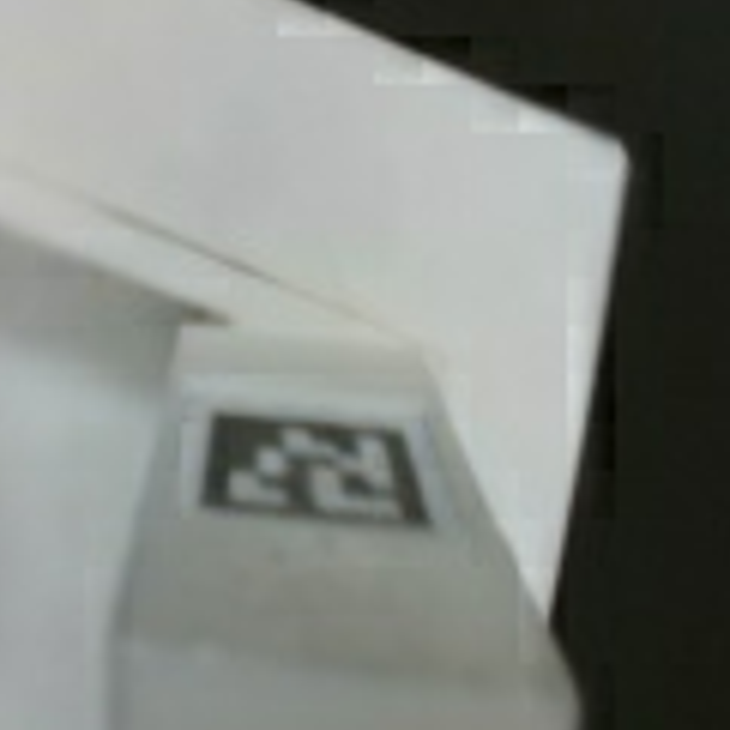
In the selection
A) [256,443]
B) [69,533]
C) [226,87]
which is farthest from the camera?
[69,533]

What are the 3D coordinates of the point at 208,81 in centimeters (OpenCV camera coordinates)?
(-2.0, -2.0, 12.0)

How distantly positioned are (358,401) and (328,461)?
1.6cm

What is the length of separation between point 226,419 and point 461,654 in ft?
0.129

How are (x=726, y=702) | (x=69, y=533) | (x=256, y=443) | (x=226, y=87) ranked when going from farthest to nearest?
(x=726, y=702), (x=69, y=533), (x=226, y=87), (x=256, y=443)

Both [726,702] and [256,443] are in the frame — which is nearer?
[256,443]

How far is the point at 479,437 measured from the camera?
132 millimetres

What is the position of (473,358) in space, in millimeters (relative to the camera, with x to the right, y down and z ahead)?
(15, 0, 130)

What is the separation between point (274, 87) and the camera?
0.121 m

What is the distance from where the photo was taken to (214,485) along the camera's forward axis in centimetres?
8.8

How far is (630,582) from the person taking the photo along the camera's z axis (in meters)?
0.169

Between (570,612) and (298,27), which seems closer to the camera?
(298,27)

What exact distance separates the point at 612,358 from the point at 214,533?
0.100 metres

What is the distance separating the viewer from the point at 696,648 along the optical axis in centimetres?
17.2

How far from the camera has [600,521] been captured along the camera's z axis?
167mm

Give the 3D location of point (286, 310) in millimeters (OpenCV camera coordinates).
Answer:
(-10, -4, 126)

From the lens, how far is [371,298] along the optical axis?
0.417 feet

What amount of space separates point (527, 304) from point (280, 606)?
0.067 meters

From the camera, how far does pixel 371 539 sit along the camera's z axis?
3.28 inches

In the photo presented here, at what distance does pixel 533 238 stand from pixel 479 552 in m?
0.051

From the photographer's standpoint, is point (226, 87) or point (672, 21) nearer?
point (226, 87)

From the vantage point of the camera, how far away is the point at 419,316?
0.128 metres
